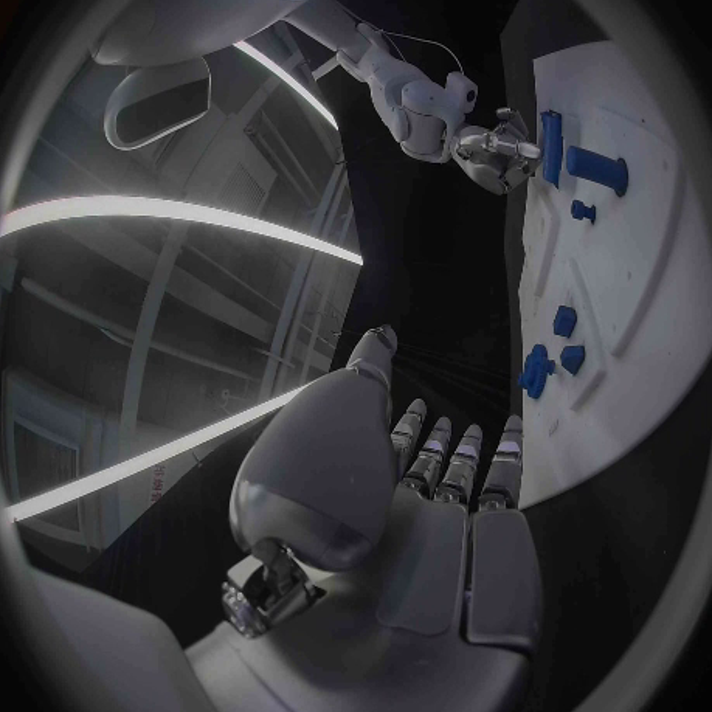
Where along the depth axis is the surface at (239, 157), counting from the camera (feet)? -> ~6.2 feet
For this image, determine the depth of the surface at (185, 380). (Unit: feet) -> ~6.1 feet
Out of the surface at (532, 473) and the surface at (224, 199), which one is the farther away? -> the surface at (224, 199)
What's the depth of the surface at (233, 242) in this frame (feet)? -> ~6.6 feet
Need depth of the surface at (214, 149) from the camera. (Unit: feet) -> ~5.4 feet
